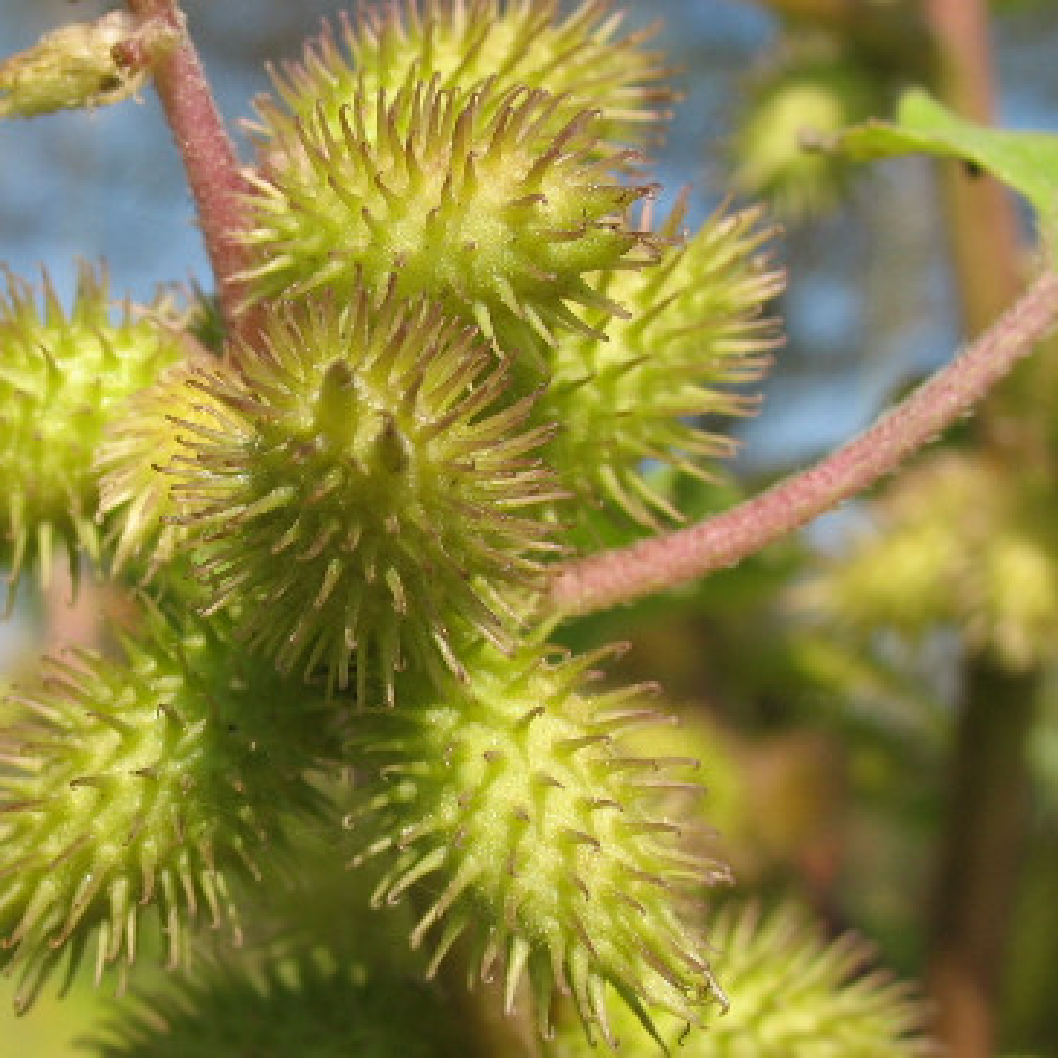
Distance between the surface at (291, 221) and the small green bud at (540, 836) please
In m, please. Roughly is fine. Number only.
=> 0.03
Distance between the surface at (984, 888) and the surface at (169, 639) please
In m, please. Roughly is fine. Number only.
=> 0.07
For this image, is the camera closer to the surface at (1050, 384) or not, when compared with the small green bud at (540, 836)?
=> no
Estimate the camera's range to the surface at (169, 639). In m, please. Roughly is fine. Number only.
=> 0.11
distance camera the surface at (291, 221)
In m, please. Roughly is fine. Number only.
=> 0.10
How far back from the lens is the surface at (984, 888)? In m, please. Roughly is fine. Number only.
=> 0.15
